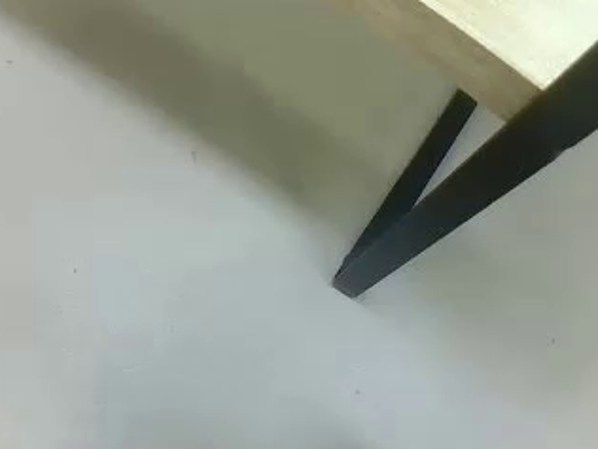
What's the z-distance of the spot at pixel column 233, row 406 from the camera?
0.233 meters
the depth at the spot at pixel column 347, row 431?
0.234 meters
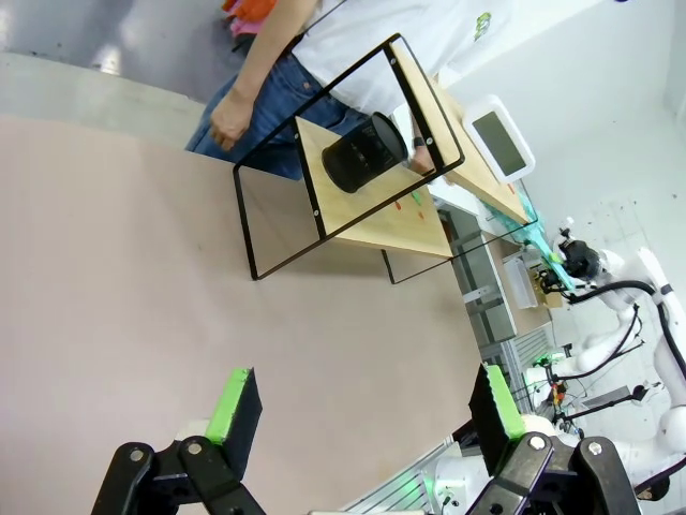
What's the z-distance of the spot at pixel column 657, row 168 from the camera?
2.889 meters
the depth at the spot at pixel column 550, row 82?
2.575 meters
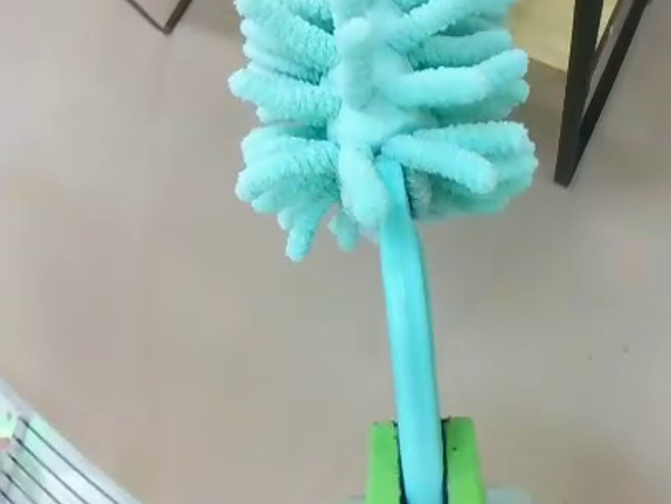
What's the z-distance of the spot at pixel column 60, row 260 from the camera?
0.507 meters
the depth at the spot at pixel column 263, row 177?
0.129 meters
